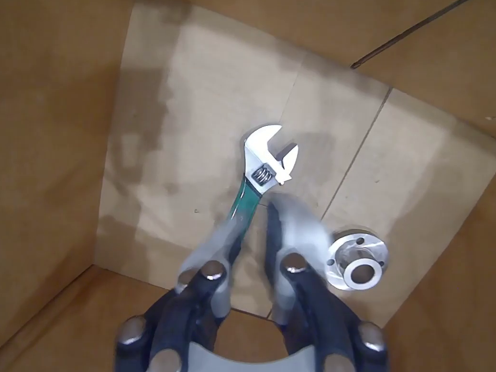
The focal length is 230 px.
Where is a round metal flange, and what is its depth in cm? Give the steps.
Location: (358, 256)
Endpoints: (350, 290), (364, 229)
Size in pixels = √((364 - 350)² + (290 - 229)²) = 63 px
True size ≈ 5.1 cm
Distance from the camera = focal length · true size / size in pixels = 230 · 5.1 / 63 = 18.6 cm
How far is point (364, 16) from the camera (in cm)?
9.0
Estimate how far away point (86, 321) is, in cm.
16.8
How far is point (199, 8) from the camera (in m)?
0.138
